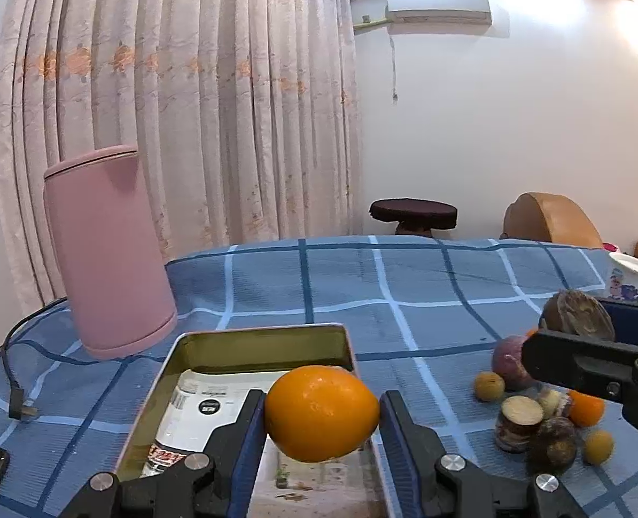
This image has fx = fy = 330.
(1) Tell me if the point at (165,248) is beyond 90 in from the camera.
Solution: no
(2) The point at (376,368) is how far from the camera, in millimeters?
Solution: 288
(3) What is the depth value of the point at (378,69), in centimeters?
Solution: 235.4
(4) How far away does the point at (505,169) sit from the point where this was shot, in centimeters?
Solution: 222.1
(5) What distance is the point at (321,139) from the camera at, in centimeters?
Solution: 212.0
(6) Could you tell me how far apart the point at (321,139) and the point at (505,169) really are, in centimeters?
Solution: 143.0
